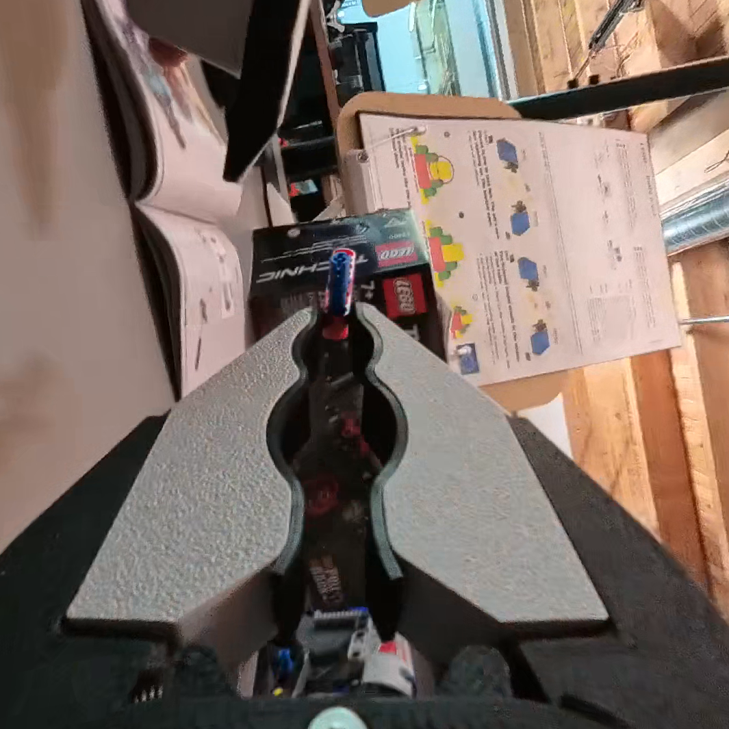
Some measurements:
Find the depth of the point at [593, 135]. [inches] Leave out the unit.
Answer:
26.9
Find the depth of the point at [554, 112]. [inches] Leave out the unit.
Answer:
37.2
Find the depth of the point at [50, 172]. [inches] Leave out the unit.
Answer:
7.0
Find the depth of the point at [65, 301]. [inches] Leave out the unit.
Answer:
6.8
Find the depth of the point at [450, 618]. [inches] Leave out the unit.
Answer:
2.7
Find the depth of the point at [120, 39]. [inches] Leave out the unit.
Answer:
8.9
